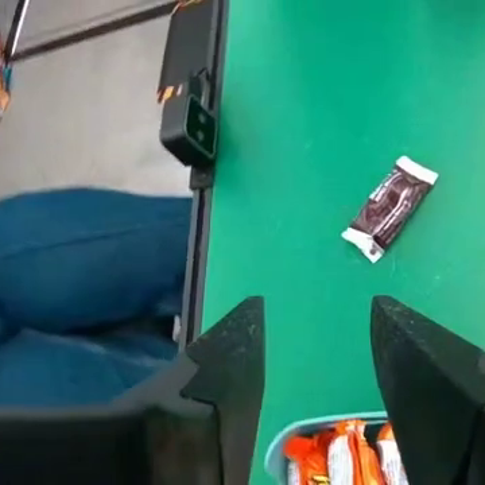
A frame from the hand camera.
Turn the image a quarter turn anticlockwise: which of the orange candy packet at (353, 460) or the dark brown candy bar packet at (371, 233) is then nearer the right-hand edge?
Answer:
the orange candy packet
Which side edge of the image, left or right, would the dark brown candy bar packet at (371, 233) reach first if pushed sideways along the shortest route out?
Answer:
right
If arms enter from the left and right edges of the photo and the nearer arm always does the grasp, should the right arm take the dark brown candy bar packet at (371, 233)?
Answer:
yes
